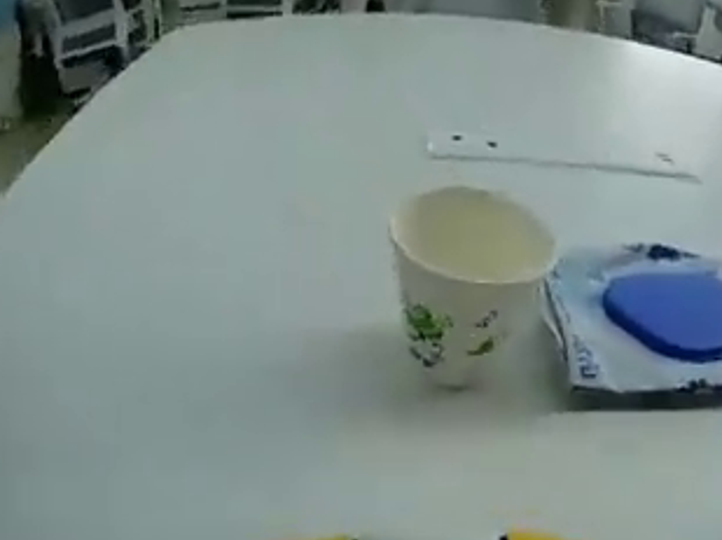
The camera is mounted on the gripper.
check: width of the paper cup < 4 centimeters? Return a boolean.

False

